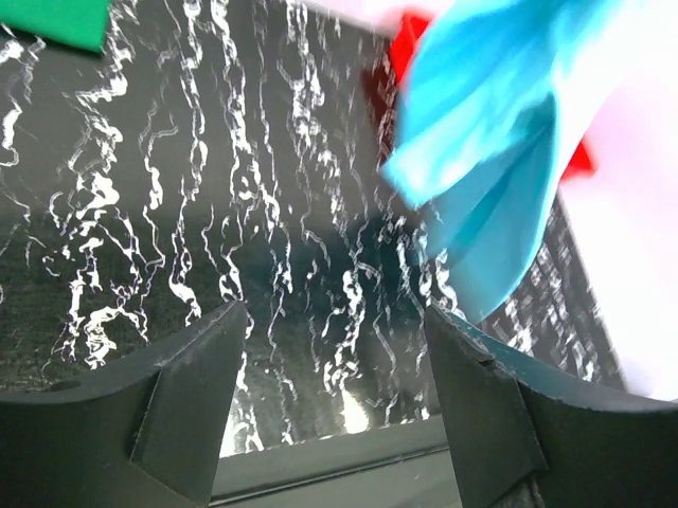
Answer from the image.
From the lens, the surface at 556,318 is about 751 millimeters away.
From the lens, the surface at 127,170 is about 474 millimeters away.
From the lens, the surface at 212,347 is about 110 millimeters away.
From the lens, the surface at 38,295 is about 391 millimeters away.
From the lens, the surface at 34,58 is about 469 millimeters away.
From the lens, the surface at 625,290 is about 833 millimeters away.
